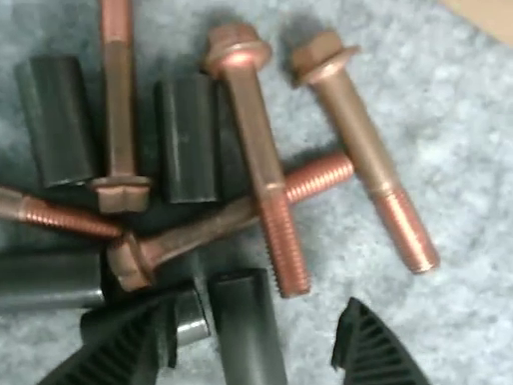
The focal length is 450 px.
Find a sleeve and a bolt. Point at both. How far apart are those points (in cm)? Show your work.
Sleeve: pixel (246, 349), depth ≈ 12.4 cm
Bolt: pixel (258, 164), depth ≈ 11.8 cm
Offset across the image ≈ 5.0 cm
Depth offset = 12.4 − 11.8 = 0.6 cm
Straight-line distance = √(offset across the image² + depth offset²) = √(5.0² + 0.6²) = 5.0 cm
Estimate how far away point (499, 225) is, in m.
0.135
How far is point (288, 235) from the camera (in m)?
0.118
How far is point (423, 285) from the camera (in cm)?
13.5
